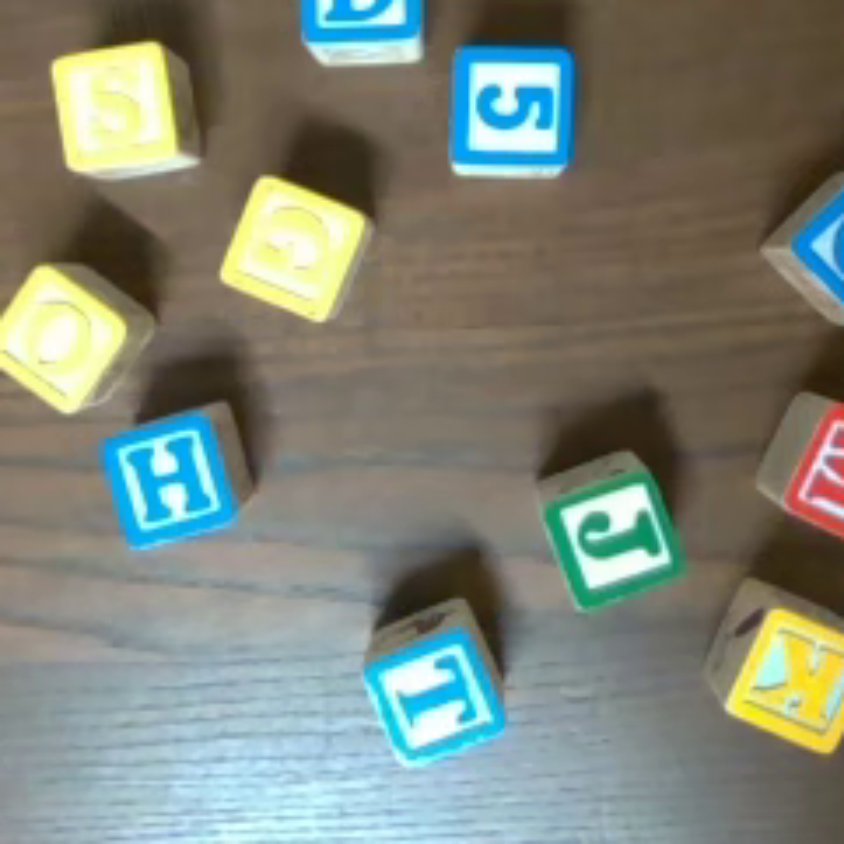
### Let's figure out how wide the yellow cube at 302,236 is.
3.1 centimetres

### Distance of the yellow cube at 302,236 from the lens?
29.4 centimetres

